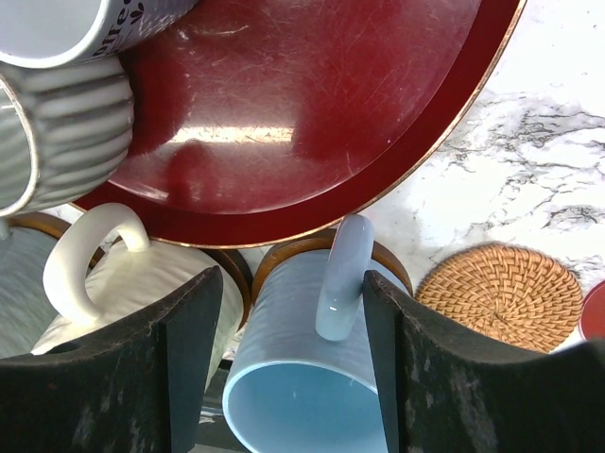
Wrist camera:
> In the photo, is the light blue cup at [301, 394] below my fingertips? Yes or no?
Yes.
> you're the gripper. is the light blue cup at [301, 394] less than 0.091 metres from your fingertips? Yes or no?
No.
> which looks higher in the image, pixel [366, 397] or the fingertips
The fingertips.
